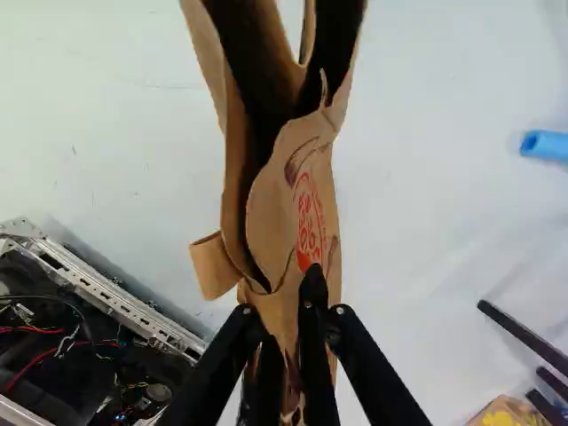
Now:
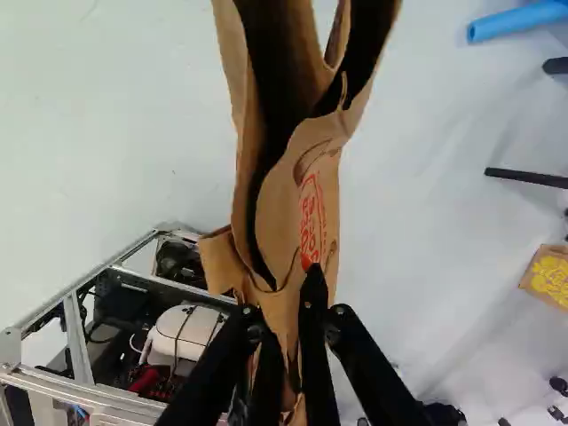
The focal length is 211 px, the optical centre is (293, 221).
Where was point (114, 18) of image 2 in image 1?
out of view
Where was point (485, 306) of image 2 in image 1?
out of view
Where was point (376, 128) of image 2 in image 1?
[377, 207]
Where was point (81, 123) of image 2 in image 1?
out of view
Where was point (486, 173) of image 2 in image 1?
[478, 306]
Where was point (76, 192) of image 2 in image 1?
out of view
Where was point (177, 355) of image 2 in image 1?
out of view
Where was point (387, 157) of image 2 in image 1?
[377, 247]
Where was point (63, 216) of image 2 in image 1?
out of view
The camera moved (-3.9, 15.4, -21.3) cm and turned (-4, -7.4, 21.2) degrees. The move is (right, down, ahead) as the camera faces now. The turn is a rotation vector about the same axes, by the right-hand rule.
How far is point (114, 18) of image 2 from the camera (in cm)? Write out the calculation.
Match in image 1: out of view, so can't triangulate
Depth by eye ~ 56.2 cm
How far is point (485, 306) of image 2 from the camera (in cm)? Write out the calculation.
Match in image 1: out of view, so can't triangulate
Depth by eye ~ 96.9 cm
